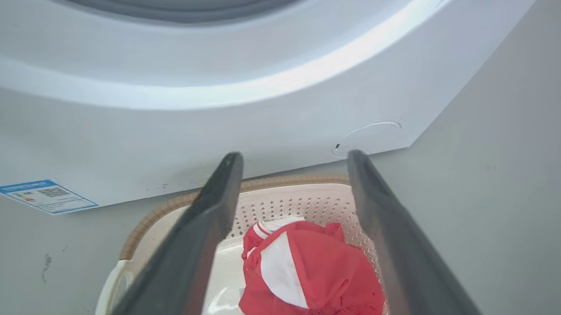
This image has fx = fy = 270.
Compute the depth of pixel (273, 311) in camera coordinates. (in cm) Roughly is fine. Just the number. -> 31
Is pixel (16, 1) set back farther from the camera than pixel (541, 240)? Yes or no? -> No
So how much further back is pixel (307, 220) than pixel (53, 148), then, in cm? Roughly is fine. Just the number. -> 12
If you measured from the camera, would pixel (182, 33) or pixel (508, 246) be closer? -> pixel (182, 33)
